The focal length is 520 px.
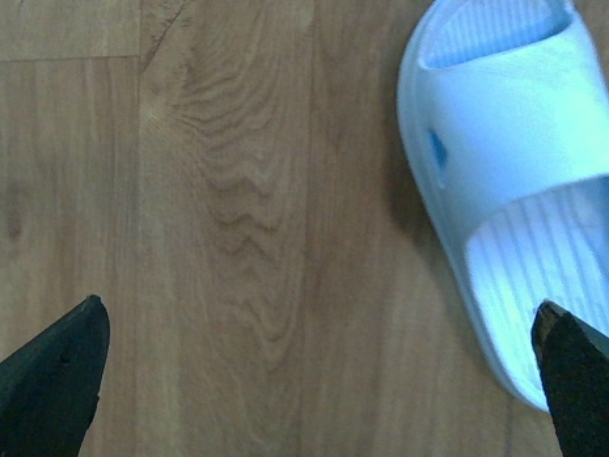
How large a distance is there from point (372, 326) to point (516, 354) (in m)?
0.079

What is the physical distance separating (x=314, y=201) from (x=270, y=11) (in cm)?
11.6

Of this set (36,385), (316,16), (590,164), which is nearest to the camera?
(36,385)

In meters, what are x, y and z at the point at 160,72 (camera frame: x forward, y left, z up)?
(0.314, 0.089, 0.096)

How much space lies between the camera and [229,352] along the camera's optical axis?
0.326 meters

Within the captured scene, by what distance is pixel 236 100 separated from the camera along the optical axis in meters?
0.312

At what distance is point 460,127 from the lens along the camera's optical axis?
263mm

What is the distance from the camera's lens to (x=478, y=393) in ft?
1.032

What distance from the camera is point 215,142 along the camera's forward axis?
1.035 feet

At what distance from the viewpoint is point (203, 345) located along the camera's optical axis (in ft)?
1.072

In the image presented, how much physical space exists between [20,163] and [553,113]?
1.024ft

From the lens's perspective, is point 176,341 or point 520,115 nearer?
point 520,115

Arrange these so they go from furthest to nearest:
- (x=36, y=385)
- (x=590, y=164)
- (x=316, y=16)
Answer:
(x=316, y=16)
(x=590, y=164)
(x=36, y=385)

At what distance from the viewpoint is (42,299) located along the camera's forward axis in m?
0.333

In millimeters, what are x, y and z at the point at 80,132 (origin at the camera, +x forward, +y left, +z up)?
(322, 143, 61)

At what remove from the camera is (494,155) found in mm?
252

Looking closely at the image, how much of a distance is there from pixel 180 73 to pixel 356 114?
11.1cm

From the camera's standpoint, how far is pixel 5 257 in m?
0.333

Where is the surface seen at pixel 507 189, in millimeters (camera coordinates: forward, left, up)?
(246, -93, 18)

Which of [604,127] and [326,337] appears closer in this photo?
[604,127]

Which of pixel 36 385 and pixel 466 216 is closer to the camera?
pixel 36 385

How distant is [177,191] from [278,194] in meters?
0.063

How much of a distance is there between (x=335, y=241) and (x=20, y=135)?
21.5 centimetres
